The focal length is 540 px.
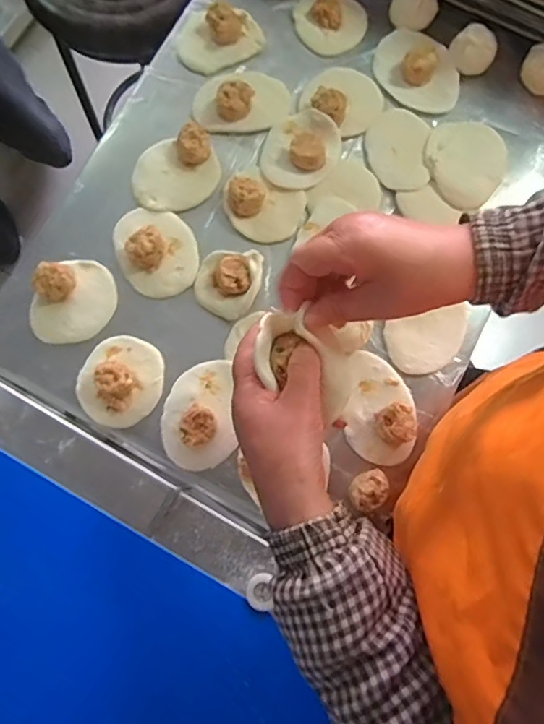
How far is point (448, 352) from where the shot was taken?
569mm

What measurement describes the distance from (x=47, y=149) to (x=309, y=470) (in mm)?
1244

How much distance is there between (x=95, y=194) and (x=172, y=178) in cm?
9.1

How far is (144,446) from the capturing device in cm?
56.8

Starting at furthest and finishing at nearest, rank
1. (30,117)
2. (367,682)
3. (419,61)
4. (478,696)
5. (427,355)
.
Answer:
(30,117) → (419,61) → (427,355) → (367,682) → (478,696)

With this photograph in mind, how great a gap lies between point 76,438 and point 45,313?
145mm

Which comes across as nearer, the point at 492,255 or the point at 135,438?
the point at 492,255

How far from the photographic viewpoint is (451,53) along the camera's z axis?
24.88 inches

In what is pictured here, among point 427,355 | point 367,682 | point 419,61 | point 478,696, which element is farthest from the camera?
point 419,61

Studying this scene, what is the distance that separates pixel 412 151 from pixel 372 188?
0.215 ft

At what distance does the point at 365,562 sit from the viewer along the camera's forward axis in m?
0.314

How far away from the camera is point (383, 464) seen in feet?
1.800

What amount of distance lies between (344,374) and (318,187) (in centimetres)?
31.7

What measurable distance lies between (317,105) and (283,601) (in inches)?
20.75

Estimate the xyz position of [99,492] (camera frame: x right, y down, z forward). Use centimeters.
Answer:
(-16.5, 12.5, 51.8)

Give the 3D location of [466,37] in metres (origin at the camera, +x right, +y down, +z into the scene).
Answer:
(0.222, -0.371, 0.619)

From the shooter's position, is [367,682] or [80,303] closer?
[367,682]

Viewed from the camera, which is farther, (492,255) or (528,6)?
(528,6)

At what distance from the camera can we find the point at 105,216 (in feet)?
2.030

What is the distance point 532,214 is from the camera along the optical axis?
0.329 metres

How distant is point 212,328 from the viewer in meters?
0.588

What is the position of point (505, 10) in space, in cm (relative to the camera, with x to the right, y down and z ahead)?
(27.7, -41.8, 64.4)

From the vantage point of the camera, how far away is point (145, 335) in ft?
1.925
